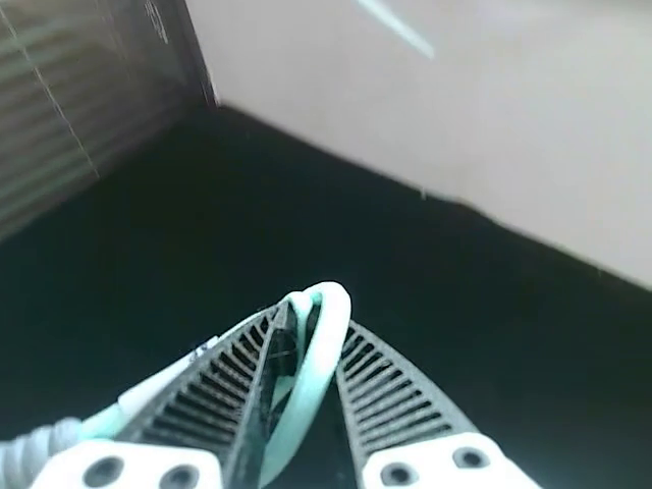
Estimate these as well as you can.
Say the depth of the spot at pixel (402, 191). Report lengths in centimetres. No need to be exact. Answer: 53 centimetres from the camera.
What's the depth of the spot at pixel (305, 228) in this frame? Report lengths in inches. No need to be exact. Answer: The spot at pixel (305, 228) sits about 20 inches away.
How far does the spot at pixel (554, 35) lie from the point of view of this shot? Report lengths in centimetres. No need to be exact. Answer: Depth: 31 centimetres.
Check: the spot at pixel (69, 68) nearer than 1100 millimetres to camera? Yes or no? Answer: Yes
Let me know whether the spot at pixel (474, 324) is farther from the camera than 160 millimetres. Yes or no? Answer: Yes
